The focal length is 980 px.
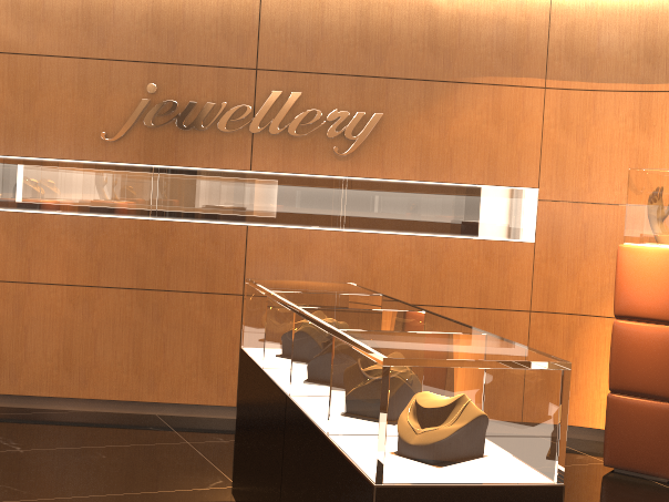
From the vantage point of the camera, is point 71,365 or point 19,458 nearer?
point 19,458

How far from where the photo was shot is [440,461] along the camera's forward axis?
293 cm

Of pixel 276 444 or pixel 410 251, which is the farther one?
pixel 410 251

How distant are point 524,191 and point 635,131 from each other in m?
0.90

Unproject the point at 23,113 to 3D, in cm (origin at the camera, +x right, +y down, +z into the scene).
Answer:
(-227, -100, 707)

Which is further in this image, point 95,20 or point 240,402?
point 95,20

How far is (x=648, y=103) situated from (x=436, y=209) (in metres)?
1.71

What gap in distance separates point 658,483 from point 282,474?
325 cm

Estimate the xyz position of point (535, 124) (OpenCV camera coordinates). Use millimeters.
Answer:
(1491, -939, 7322)

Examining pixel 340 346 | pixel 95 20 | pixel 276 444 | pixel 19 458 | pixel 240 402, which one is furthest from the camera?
pixel 95 20

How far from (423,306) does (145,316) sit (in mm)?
2058

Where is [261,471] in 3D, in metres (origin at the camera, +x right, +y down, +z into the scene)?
(-0.33, 1.01, 4.54)

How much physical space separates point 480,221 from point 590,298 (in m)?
1.00

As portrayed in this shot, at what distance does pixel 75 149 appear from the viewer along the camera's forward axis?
23.3 ft

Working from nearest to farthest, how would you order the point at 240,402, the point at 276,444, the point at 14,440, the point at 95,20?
the point at 276,444 < the point at 240,402 < the point at 14,440 < the point at 95,20

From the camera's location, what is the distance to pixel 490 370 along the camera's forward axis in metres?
2.96

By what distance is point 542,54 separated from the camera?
730 centimetres

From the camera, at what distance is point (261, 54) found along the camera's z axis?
716cm

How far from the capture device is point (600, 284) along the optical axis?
289 inches

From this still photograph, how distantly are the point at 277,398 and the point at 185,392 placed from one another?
313cm

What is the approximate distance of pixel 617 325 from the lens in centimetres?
650

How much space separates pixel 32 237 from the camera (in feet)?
23.4

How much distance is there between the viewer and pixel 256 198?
722 centimetres
